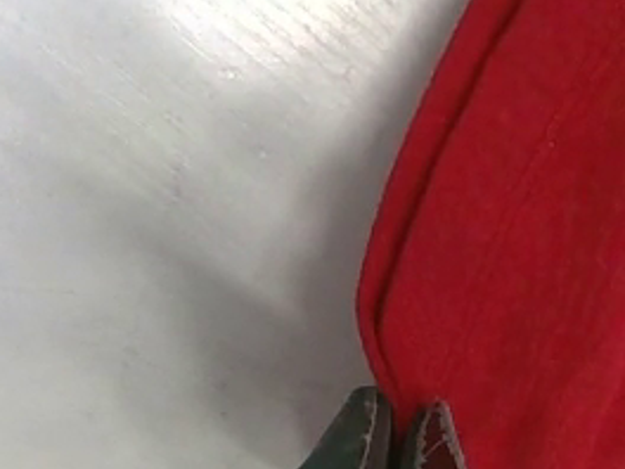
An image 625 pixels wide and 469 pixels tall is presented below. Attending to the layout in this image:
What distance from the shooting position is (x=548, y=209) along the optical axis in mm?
166

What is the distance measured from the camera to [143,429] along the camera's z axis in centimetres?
17.0

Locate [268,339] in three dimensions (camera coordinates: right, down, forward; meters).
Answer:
(-0.008, 0.019, 0.171)

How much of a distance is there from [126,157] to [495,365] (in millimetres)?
76

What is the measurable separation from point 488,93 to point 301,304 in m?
0.050

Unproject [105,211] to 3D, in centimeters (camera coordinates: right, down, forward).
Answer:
(-3.3, -0.3, 15.6)

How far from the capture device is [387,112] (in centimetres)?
16.2

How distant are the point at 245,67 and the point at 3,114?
0.121ft

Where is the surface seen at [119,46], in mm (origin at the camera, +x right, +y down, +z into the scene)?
(-29, -28, 148)

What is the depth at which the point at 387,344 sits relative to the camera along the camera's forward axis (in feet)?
0.550

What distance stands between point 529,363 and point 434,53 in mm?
61

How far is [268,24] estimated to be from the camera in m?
0.153

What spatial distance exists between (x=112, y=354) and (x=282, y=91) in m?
0.053

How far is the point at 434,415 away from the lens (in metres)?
0.127

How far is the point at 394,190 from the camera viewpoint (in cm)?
16.3

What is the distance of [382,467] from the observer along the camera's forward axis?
10.8 centimetres

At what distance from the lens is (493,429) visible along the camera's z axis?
0.178 m

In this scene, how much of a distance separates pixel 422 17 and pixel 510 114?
0.022m
